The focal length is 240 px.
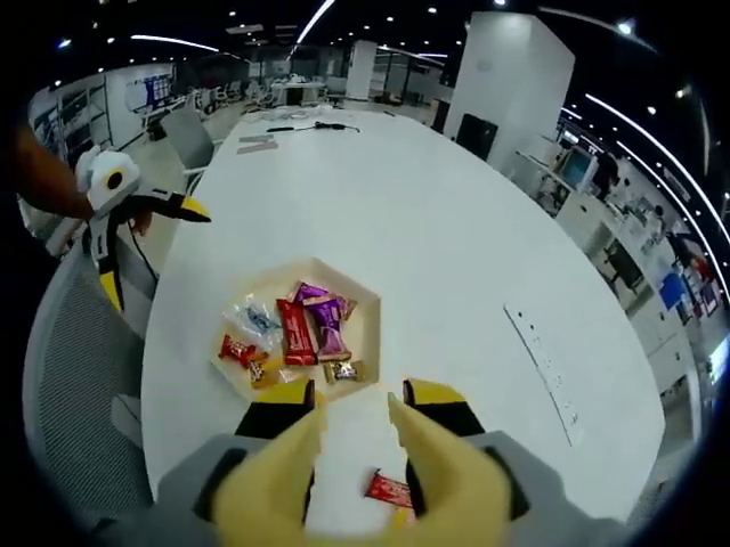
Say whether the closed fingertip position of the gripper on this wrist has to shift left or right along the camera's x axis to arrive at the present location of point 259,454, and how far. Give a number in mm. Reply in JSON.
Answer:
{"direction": "left", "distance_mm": 39}

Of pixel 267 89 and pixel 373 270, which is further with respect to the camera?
pixel 267 89

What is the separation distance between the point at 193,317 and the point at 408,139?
3.600ft

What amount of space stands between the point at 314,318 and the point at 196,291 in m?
0.192

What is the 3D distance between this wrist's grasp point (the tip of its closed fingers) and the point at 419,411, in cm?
5.0

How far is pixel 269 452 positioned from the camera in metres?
0.049

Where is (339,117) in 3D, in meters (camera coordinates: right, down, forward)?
(-0.124, -0.902, 1.150)

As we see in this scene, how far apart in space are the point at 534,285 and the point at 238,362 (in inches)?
21.69

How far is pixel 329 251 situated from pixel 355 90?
20.511 ft

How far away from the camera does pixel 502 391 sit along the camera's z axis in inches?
10.38

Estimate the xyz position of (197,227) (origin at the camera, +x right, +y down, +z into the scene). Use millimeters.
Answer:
(-328, -99, 396)

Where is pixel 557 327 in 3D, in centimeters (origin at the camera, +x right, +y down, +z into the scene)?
(38.7, 10.2, 35.0)

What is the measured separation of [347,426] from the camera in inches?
8.76

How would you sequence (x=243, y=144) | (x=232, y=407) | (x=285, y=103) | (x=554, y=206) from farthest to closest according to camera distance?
(x=285, y=103) > (x=554, y=206) > (x=243, y=144) > (x=232, y=407)

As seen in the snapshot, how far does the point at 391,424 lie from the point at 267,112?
1.559m

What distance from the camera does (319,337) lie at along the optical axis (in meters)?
0.274

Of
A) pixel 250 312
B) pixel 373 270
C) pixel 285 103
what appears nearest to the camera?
pixel 250 312

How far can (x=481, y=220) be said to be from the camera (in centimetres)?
55.8

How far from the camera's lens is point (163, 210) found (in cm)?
22.7

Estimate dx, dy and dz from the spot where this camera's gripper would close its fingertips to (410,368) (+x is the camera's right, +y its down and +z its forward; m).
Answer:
(0.049, 0.060, 0.151)

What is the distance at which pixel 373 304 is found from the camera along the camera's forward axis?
0.996 ft

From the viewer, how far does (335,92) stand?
4.636 m

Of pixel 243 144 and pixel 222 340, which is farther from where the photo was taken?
pixel 243 144

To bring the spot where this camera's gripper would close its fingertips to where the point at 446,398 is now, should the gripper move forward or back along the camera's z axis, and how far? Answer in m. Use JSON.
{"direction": "back", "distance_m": 0.042}

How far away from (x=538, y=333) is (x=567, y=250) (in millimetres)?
467

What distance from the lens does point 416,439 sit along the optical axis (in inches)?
2.64
